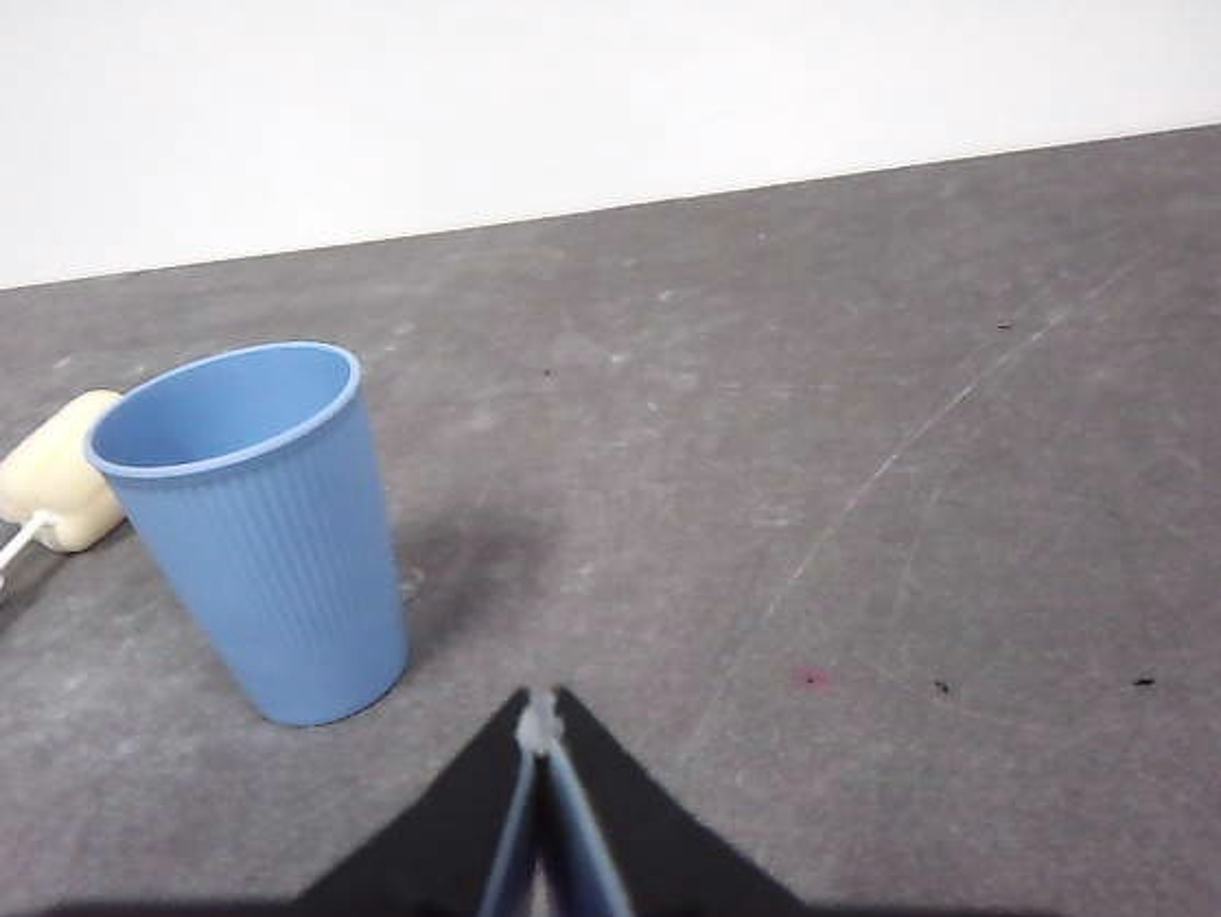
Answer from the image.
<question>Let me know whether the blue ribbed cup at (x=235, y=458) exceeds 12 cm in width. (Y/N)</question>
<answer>N</answer>
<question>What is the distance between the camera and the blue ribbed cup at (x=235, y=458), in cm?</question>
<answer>25.9</answer>
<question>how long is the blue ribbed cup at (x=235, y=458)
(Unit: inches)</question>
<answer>4.7</answer>
